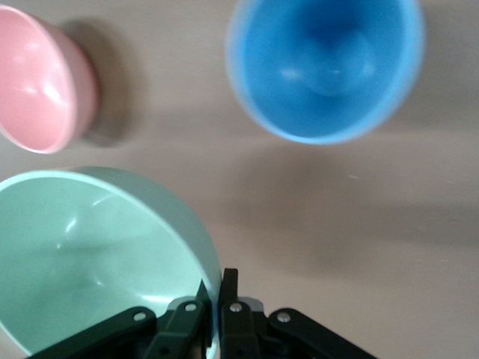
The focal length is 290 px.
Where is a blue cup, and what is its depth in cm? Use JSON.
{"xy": [322, 70], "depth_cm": 22.3}
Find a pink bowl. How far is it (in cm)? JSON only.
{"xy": [49, 89], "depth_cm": 31.9}
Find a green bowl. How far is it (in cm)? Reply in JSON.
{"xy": [99, 242], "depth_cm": 17.2}
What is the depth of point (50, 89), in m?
0.319
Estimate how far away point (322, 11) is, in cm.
18.1
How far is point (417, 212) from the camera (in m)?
0.239
